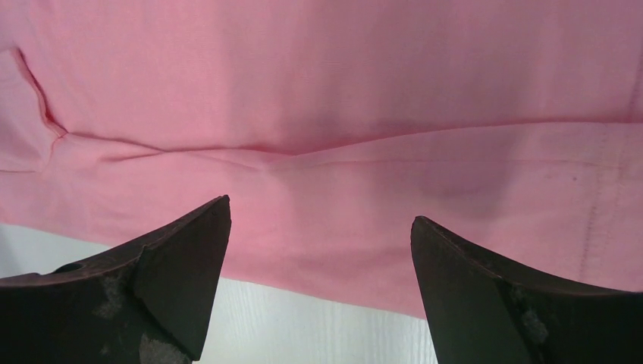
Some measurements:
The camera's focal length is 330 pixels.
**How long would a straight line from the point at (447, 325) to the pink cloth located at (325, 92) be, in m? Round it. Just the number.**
0.12

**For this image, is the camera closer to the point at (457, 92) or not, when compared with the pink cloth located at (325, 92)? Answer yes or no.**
Yes

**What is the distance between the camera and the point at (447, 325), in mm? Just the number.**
105

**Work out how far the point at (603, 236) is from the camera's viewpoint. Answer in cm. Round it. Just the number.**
14

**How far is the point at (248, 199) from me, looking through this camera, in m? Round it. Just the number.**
0.22

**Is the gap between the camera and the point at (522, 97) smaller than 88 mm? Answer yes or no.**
No

